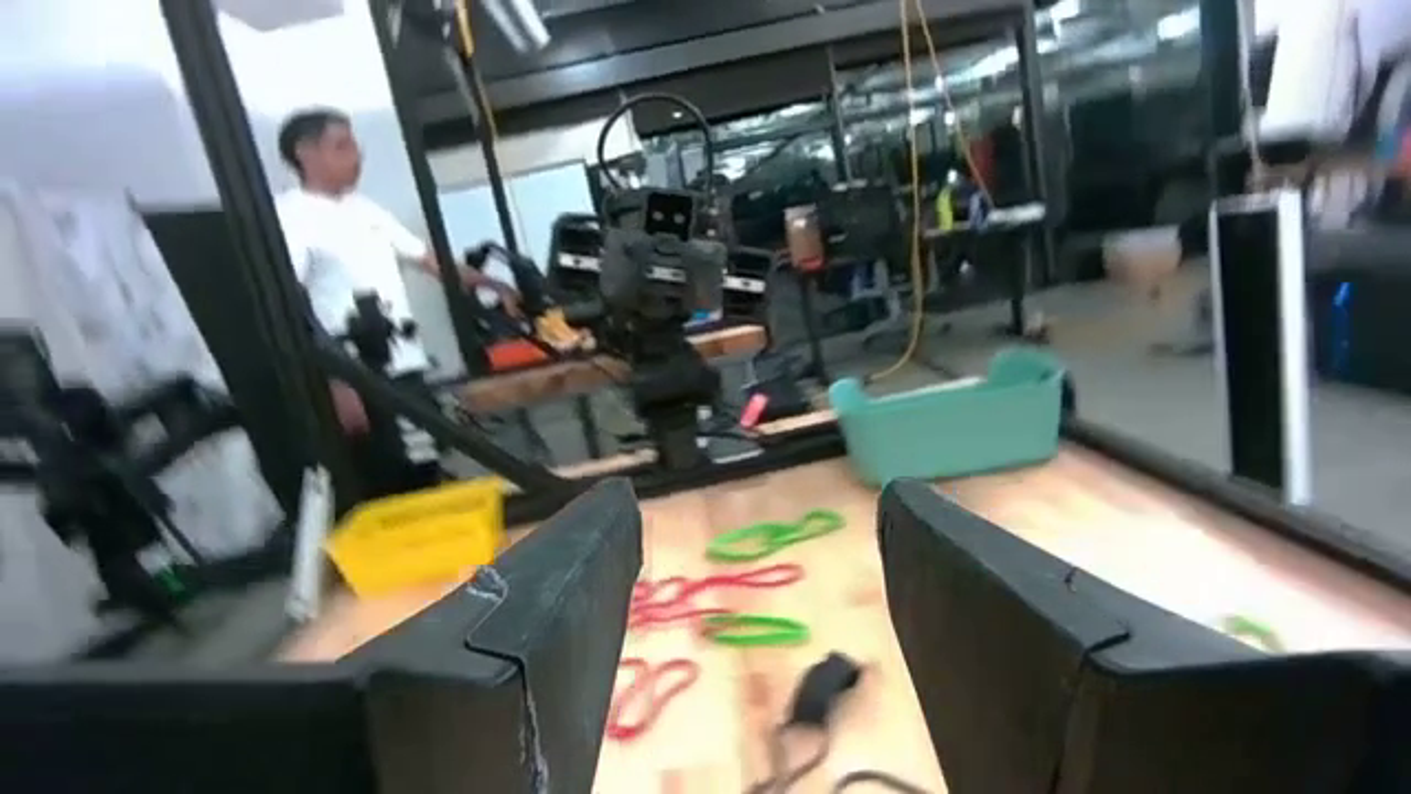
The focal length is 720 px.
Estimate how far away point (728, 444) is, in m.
0.807
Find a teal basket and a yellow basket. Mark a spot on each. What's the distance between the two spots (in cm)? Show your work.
Teal basket: pixel (929, 433), depth: about 63.2 cm
Yellow basket: pixel (413, 539), depth: about 65.6 cm
Offset across the image: about 47.6 cm
Depth offset = 65.6 - 63.2 = 2.4 cm
Distance = sqrt(offset across the image^2 + depth offset^2) = sqrt(47.6^2 + 2.4^2) = 47.7 cm
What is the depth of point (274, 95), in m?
2.422
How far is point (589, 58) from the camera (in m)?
3.392
